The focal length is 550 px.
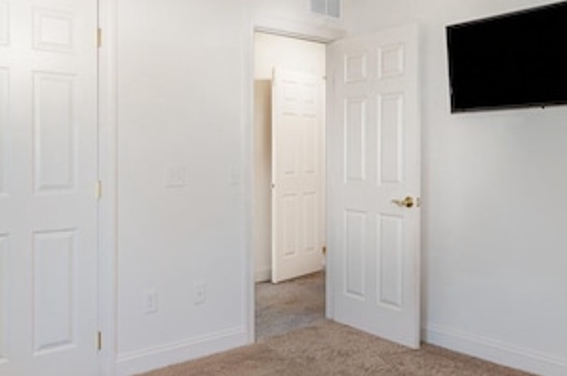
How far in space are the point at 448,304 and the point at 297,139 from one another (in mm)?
2426

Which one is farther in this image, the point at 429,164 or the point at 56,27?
the point at 429,164

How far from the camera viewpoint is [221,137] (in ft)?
11.2

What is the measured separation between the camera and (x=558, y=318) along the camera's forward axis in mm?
3074

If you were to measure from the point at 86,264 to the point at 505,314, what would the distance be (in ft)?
7.95

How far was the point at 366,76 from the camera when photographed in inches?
151

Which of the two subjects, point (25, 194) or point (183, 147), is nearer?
point (25, 194)

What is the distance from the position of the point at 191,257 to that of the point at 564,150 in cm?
220

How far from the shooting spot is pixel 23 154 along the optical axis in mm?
2683

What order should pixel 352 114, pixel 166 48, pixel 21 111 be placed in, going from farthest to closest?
pixel 352 114, pixel 166 48, pixel 21 111

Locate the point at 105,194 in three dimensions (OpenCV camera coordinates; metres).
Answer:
(-0.97, 0.03, 2.95)

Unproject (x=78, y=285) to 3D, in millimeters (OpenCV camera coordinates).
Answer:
(-1093, 519, 2900)

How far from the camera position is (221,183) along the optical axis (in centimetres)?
344

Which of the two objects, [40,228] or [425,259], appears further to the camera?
[425,259]

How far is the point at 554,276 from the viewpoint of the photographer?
3083 millimetres

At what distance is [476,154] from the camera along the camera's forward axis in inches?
134

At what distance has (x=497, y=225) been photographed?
331 centimetres

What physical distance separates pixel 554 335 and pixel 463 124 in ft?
4.34

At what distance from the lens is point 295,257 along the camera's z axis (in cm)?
553

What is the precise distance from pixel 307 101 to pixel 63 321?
3.41 metres

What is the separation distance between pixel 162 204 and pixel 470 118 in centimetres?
195

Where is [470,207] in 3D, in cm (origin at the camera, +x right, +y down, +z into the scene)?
(116, 12, 344)

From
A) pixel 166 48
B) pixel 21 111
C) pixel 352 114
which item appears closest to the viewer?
pixel 21 111
